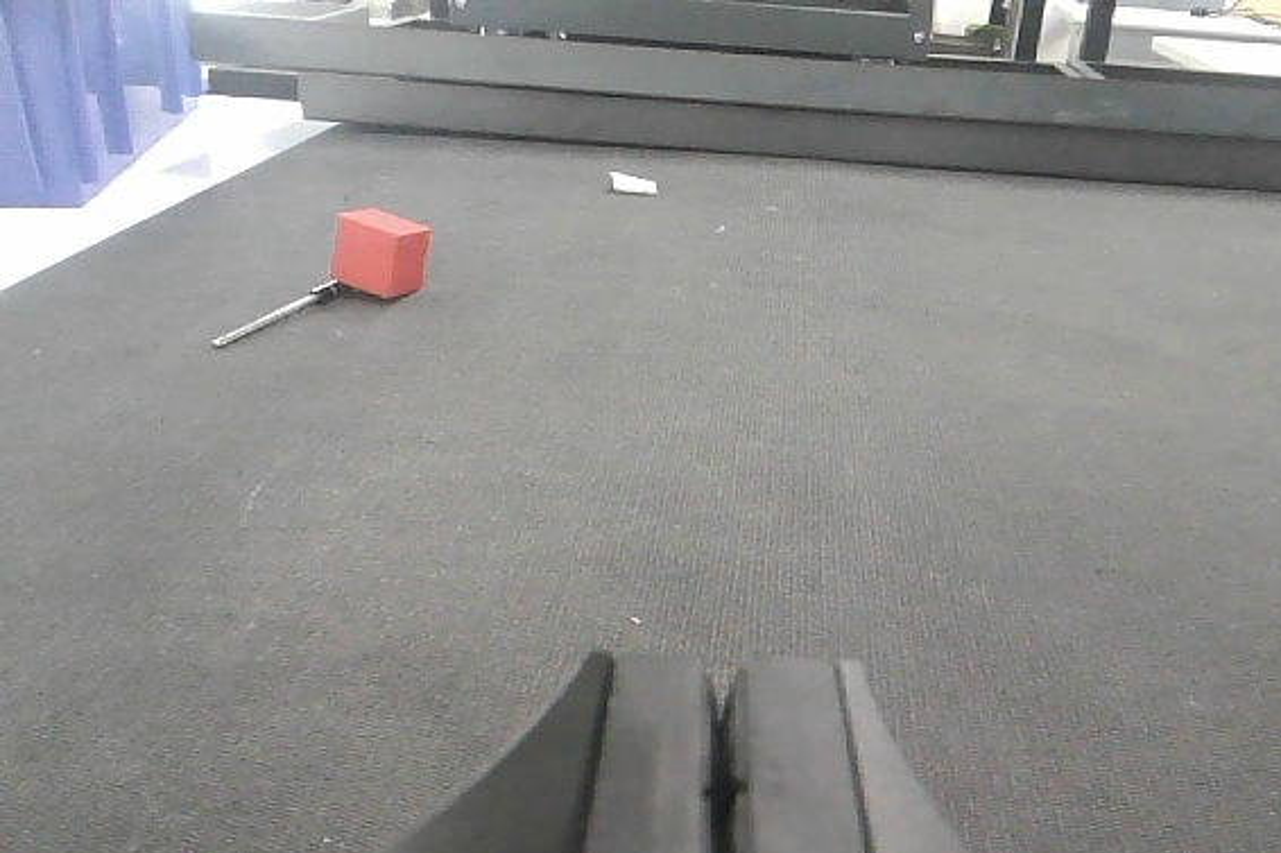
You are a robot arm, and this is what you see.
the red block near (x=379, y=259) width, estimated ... 5.0cm
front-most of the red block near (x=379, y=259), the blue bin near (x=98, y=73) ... the red block
